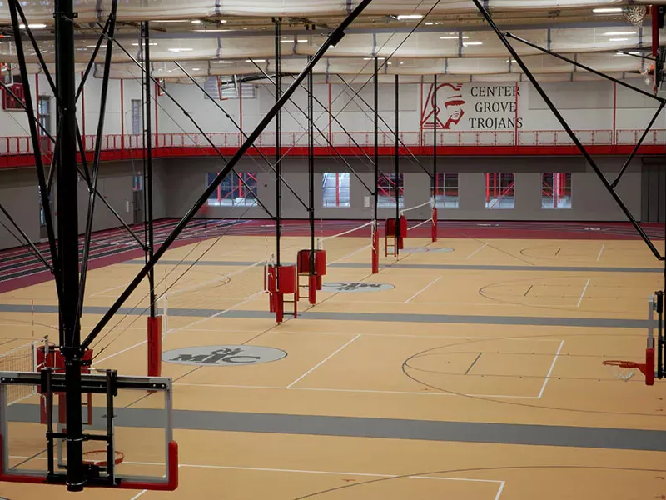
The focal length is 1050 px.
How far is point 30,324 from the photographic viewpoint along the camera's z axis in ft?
77.4

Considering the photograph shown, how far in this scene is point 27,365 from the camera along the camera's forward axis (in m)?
18.9

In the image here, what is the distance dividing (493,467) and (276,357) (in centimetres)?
756

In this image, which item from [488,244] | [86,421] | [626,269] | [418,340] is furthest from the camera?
[488,244]

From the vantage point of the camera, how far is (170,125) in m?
57.3

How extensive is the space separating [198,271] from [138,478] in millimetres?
24753

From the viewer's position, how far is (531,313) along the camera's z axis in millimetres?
24721

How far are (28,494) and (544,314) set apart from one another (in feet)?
49.8

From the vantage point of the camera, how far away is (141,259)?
122ft

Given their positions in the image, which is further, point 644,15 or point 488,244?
point 488,244

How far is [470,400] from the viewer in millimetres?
16360

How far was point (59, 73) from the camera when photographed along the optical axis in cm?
940

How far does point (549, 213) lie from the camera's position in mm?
53536

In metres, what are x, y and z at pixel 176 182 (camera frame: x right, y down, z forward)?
(-8.44, -3.67, 56.56)

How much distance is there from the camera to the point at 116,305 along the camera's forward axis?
1005 cm

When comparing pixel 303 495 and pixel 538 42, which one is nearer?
pixel 303 495

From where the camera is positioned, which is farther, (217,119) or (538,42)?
(217,119)

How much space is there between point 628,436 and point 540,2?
422 inches

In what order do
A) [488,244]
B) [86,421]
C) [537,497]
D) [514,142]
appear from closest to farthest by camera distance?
[537,497] < [86,421] < [488,244] < [514,142]

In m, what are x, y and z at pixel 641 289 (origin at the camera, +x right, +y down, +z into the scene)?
(8.43, 1.08, 28.58)

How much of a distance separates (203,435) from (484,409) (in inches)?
168

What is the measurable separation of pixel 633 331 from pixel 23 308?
14645 mm

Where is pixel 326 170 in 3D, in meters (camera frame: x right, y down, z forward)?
(-0.33, -4.16, 54.69)
